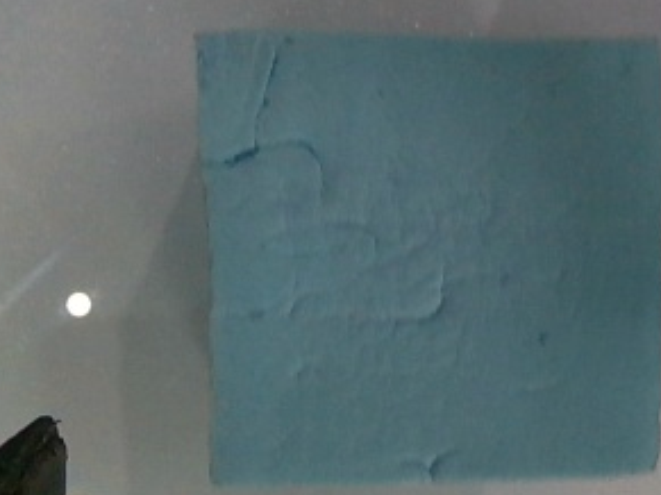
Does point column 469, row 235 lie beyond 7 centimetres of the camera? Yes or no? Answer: Yes
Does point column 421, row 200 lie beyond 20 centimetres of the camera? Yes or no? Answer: No
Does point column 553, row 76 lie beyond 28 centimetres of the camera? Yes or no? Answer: No
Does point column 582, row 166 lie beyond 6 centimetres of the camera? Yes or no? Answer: Yes
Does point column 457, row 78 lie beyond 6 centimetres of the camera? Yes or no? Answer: Yes
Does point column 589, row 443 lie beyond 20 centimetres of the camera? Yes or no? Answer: No
